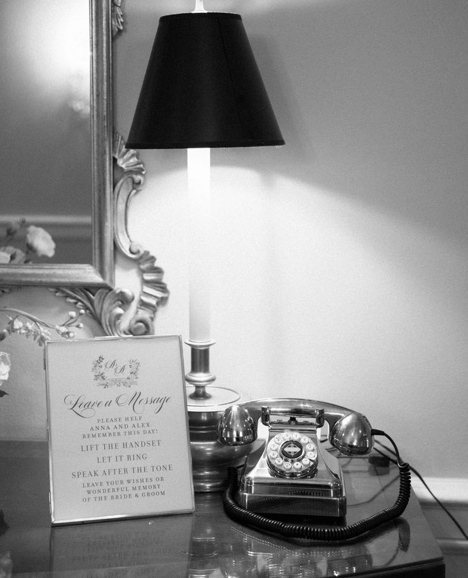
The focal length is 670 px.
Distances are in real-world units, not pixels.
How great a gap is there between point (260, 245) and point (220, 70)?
428 millimetres

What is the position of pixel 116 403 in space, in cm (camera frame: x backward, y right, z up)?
(-111, -20, -19)

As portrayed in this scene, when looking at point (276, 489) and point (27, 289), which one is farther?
point (27, 289)

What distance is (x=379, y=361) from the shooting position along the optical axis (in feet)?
4.71

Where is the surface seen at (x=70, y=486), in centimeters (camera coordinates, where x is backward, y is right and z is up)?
(-106, -26, -31)

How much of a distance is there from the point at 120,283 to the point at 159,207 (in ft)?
0.60

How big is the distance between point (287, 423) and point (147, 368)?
0.28 m

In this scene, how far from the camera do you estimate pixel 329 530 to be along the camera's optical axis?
1.01 m

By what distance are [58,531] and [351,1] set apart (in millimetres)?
1109

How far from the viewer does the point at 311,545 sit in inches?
39.7

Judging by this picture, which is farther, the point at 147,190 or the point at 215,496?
the point at 147,190

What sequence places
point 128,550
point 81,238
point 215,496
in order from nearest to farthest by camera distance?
point 128,550 < point 215,496 < point 81,238

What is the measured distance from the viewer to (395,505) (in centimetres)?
110

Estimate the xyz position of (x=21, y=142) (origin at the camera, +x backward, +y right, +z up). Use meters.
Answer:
(-1.37, -0.43, 0.30)

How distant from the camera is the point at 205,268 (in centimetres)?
126

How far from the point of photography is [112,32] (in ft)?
4.42

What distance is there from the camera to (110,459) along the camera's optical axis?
3.56 ft

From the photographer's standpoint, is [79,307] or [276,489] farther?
[79,307]

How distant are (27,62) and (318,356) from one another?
0.85m

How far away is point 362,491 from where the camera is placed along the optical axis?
1.20m

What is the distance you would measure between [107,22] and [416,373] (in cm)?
97

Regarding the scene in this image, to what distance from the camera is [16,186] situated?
54.4 inches

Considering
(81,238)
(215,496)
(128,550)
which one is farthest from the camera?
(81,238)
